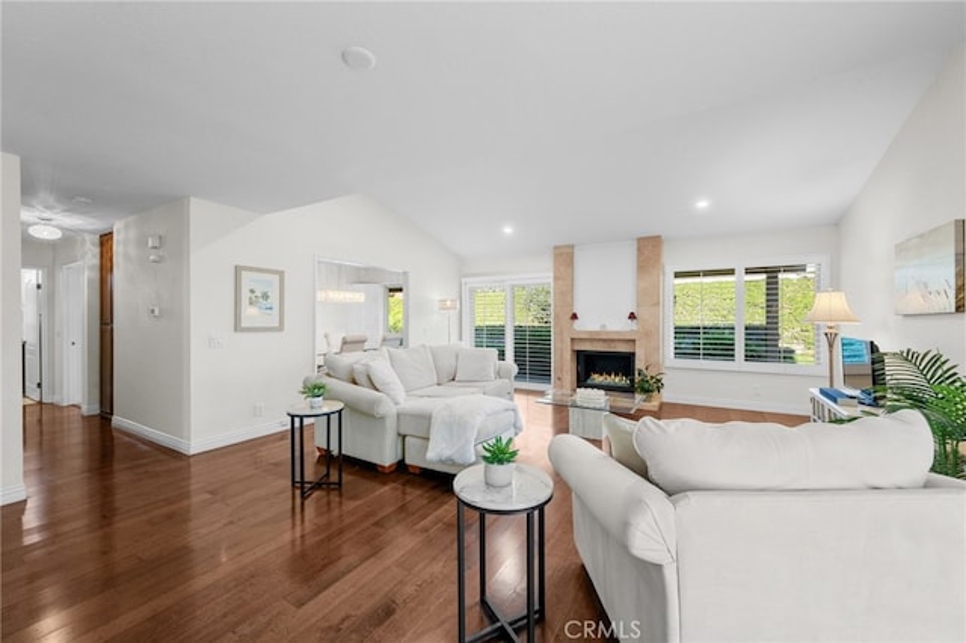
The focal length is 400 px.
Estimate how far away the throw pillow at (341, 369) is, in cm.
370.3
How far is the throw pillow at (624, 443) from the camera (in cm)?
156.4
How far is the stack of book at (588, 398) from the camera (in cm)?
407.6
